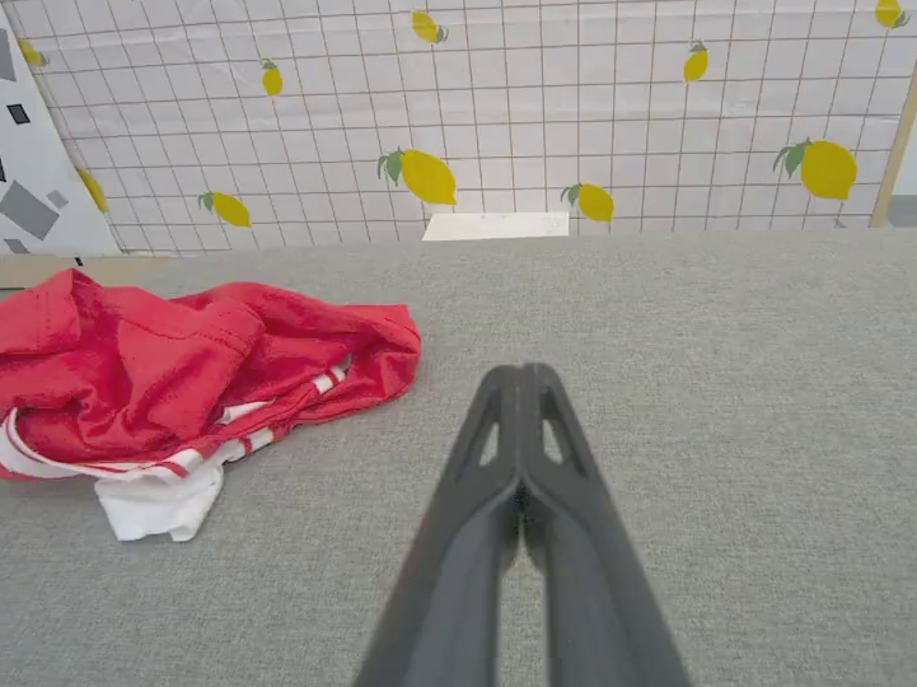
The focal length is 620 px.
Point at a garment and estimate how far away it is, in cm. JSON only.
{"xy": [158, 382], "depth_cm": 26.2}
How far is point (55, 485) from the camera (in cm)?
29.3
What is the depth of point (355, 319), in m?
0.295
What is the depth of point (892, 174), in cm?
89.0
